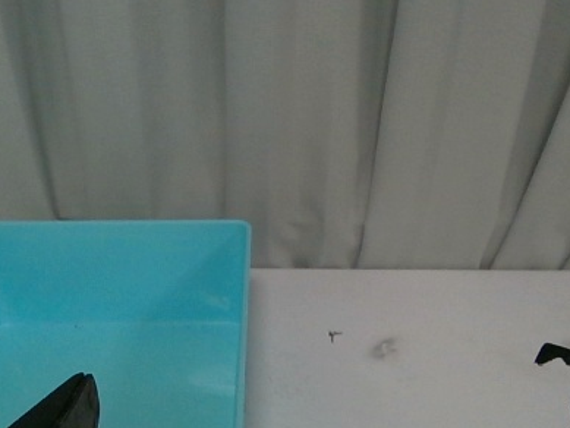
Along the tool's pointing axis, how far past the tip is the teal bin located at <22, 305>? (in centimeters) Number only. Answer: 32.6
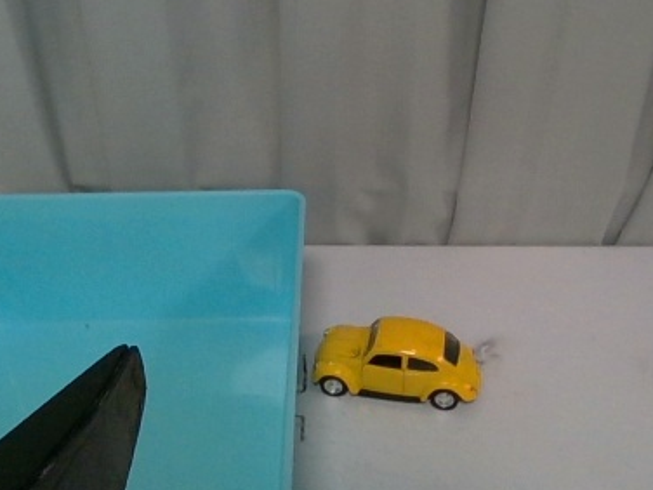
Along the tool's pointing axis, how far past the tip is the toy located at <402, 358>? (in centimeters) Number only. Answer: 24.1
